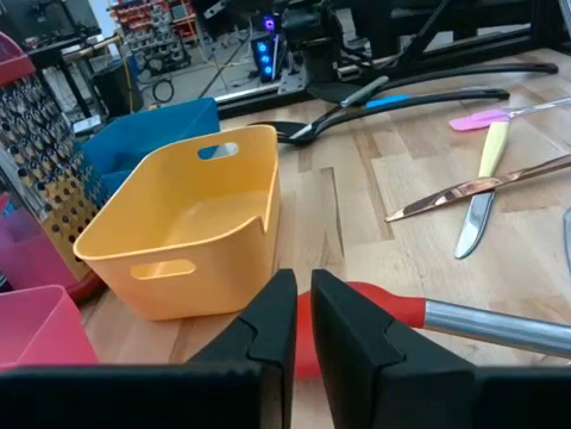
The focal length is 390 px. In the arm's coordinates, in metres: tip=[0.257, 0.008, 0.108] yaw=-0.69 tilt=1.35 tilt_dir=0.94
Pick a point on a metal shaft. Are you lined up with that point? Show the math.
Metal shaft: pixel (566, 341)
Going straight down, the gripper lands: below the image
Error right in the image ≈ 0.110 m
Error up in the image ≈ 0.039 m
Image right, in the arm's axes = (cos(yaw), sin(yaw)) = (cos(-0.69), sin(-0.69)) = (0.771, -0.637)
Image up, in the arm's axes = (-sin(yaw), cos(yaw)) = (0.637, 0.771)
Move = error right · image right + error up · image up = 0.110 · (0.771, -0.637) + 0.039 · (0.637, 0.771) = (0.110, -0.040) m
Target = tip + move = (0.257, 0.008) + (0.110, -0.040) = (0.367, -0.032) m
Distance to move = √(0.110² + (-0.040)²) = 0.117 m
Lined up (within 0.02 m)? 0.117 ≥ 0.02, so no
